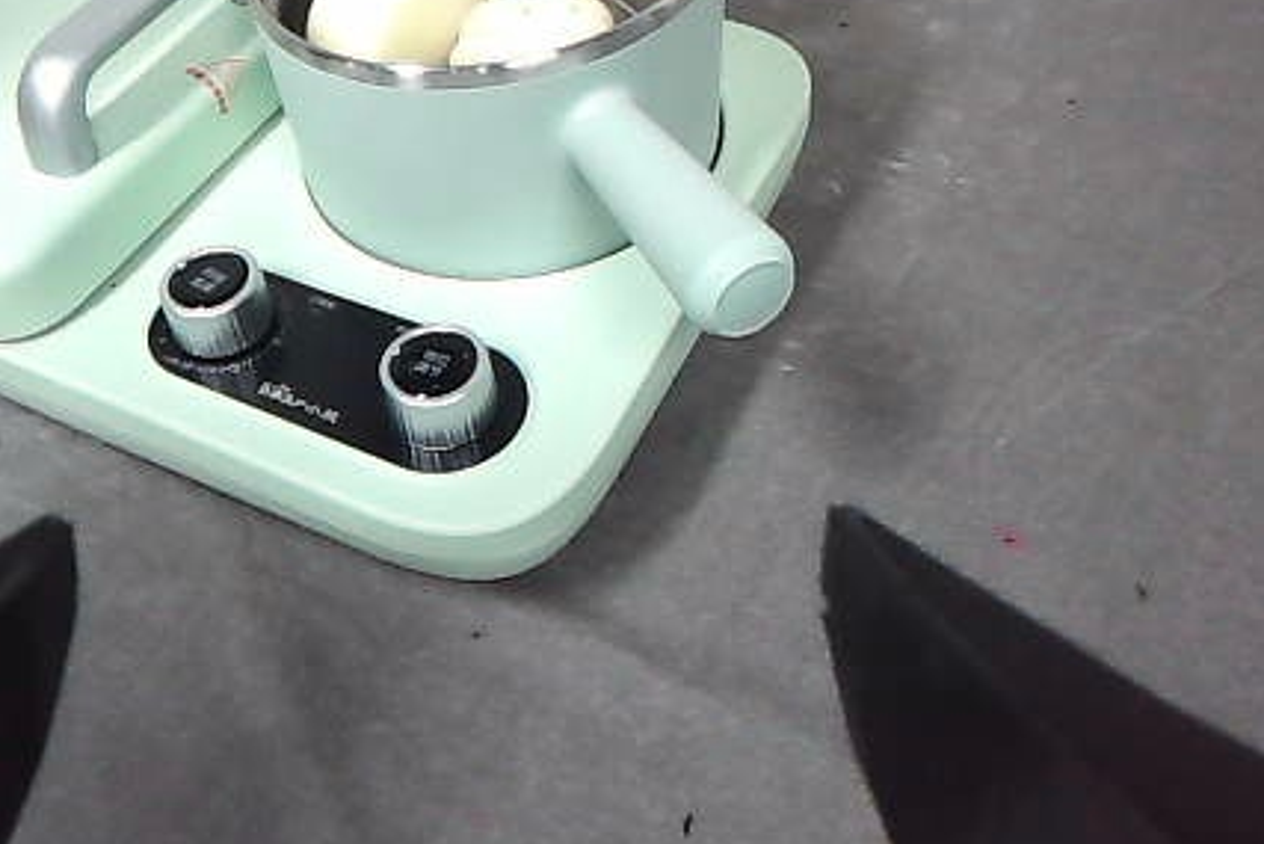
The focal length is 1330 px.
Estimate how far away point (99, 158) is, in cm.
45.6
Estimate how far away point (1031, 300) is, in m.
0.467
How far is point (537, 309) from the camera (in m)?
0.423
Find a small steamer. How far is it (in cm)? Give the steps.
Location: (486, 164)
Edge pixels: (291, 132), (719, 55)
Span in pixels = sqrt((719 - 291)^2 + (132 - 55)^2) = 435 px
True span ≈ 14.0 cm
Depth = focal length * true span / span in pixels = 1330 * 14.0 / 435 = 42.8 cm
